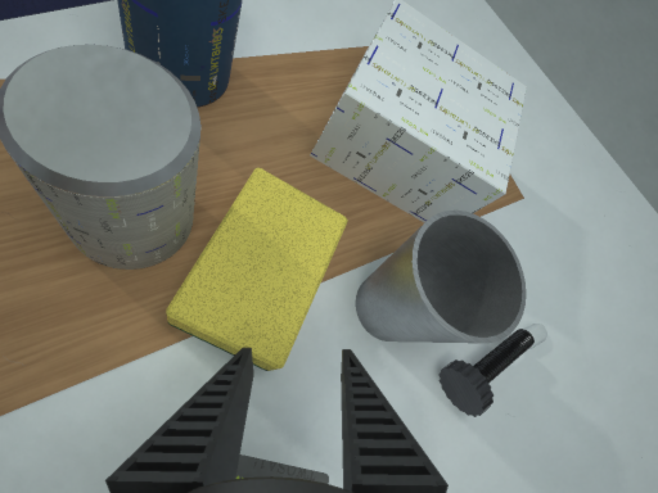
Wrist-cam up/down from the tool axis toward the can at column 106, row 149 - up
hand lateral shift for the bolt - 11 centimeters right
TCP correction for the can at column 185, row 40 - 7 centimeters left, then 12 centimeters up
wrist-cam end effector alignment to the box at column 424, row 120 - 8 centimeters right, then 7 centimeters up
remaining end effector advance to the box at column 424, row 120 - 16 centimeters
